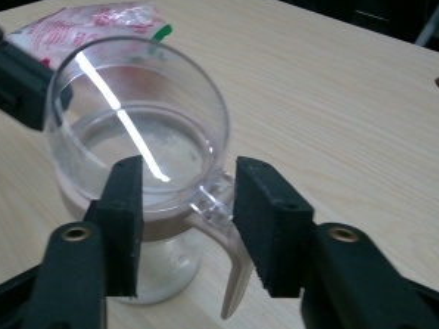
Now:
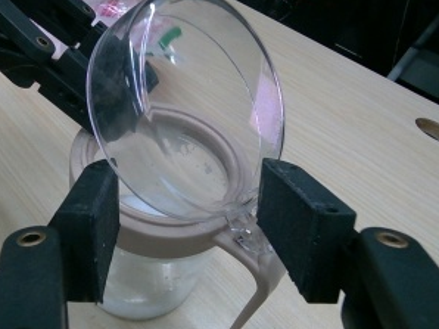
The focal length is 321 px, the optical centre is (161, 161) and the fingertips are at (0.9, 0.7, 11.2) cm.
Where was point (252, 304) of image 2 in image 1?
[232, 281]
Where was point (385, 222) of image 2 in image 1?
[398, 189]
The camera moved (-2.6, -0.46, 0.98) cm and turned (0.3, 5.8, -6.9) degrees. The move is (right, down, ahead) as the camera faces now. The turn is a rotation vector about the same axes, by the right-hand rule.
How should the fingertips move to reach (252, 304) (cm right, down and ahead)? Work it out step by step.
Same point in image 1: (232, 281)
Lens distortion: small
Without the rotation = (232, 281) rotated by (-0.3, -5.8, 6.9) degrees = (184, 287)
Parallax in x = 184 − 252 = -68 px
Pixels from centre = 184 − 161 = 23 px
Depth = (focal length × move right − pixels from centre × move ahead) ÷ parallax = (321 × (-2.6) − 23 × 0.98) ÷ (-68) = (-834.6 − 22.54) ÷ (-68) = -857.14 ÷ (-68) = 12.6 cm
Right of the camera = (x − centre x) × depth ÷ focal length = (252 − 161) × 12.6 ÷ 321 = 3.6 cm
Down from the camera = (y − centre y) × depth ÷ focal length = (304 − 161) × 12.6 ÷ 321 = 5.6 cm
Offset = (right, down, depth) − fingertips = (3.6, 5.6, 12.6) − (0.9, 0.7, 11.2) = (2.7, 4.9, 1.4) cm
If I closed now, would that point be between the fingertips? no
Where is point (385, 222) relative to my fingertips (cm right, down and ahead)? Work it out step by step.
Same point in image 1: (398, 189)
Lens distortion: small
Without the rotation = (398, 189) rotated by (-0.3, -5.8, 6.9) degrees = (347, 213)
Parallax in x = 347 − 385 = -38 px
Pixels from centre = 347 − 161 = 186 px
Depth = (focal length × move right − pixels from centre × move ahead) ÷ parallax = (321 × (-2.6) − 186 × 0.98) ÷ (-38) = (-834.6 − 182.28) ÷ (-38) = -1016.88 ÷ (-38) = 26.8 cm
Right of the camera ≈ 18.9 cm
Down from the camera ≈ 5.1 cm
Offset = (right, down, depth) − fingertips = (18.9, 5.1, 26.8) − (0.9, 0.7, 11.2) = (18.0, 4.4, 15.6) cm
If I closed now, would that point be between the fingertips? no
